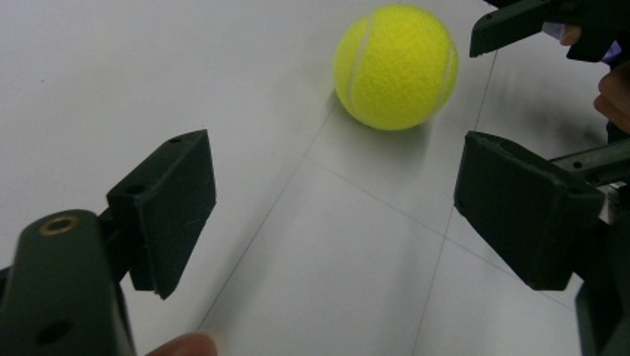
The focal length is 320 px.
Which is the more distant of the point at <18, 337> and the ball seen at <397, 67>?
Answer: ball seen at <397, 67>
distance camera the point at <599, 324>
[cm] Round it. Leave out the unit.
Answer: 5
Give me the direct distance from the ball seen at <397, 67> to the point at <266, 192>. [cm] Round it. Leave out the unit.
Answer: 9
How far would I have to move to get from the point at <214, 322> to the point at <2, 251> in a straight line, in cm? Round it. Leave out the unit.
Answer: 9
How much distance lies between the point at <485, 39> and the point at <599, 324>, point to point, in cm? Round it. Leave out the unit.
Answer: 18
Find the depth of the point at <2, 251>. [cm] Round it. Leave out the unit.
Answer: 13
